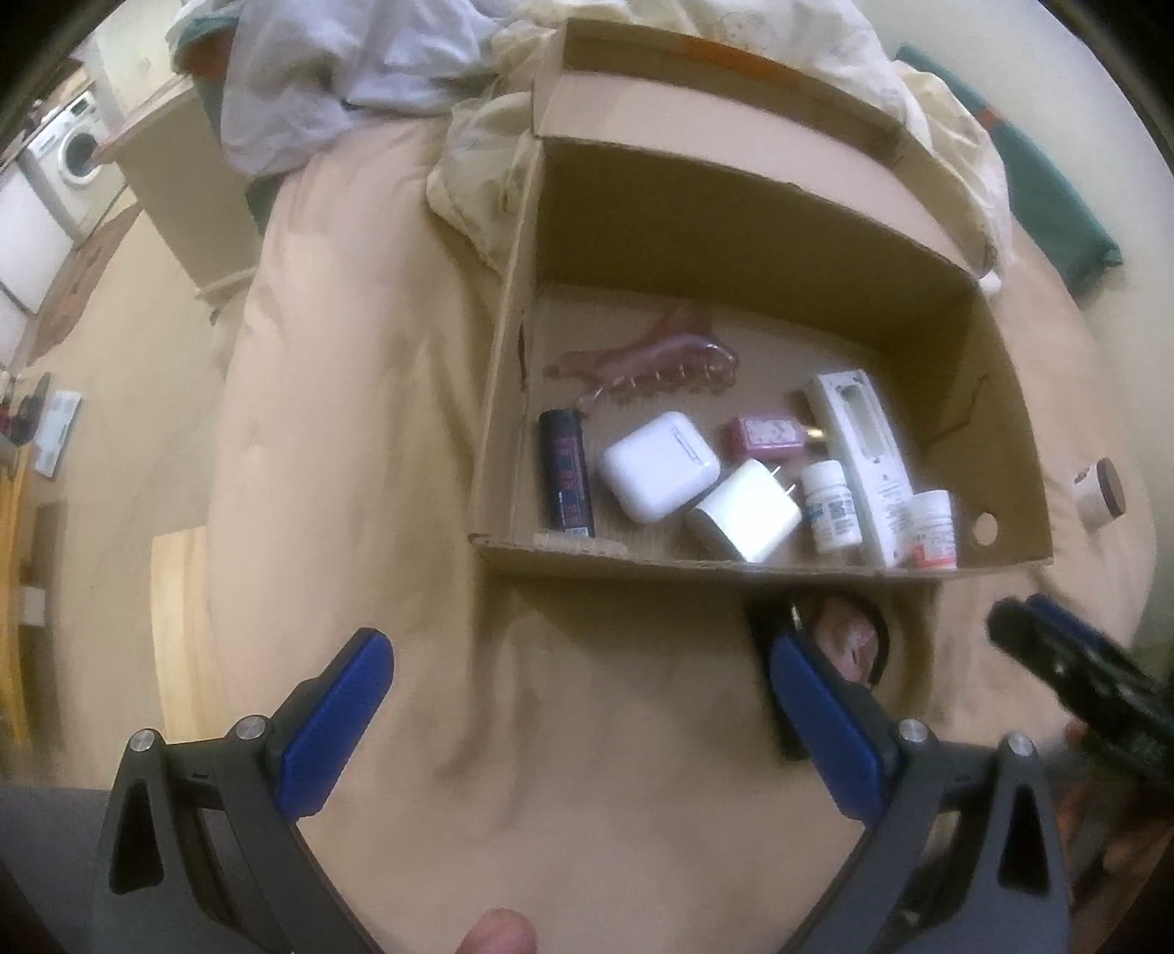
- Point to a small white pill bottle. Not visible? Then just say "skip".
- <829, 507>
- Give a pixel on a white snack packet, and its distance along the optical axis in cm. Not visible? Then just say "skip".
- skip
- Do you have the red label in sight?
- Yep
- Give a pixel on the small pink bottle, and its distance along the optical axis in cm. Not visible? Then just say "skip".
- <764, 437>, 22.7 cm
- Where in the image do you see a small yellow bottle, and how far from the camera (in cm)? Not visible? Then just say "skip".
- skip
